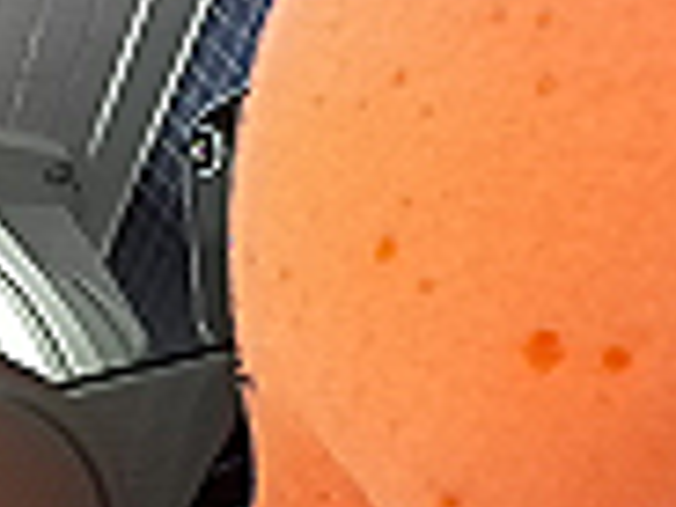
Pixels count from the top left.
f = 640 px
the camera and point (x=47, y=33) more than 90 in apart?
no
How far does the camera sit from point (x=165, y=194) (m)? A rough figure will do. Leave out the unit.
1.23
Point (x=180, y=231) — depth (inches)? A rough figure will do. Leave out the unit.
48
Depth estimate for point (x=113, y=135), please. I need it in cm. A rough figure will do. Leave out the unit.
117
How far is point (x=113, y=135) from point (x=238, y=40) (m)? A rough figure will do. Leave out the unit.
0.28
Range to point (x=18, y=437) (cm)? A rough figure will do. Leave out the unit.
19
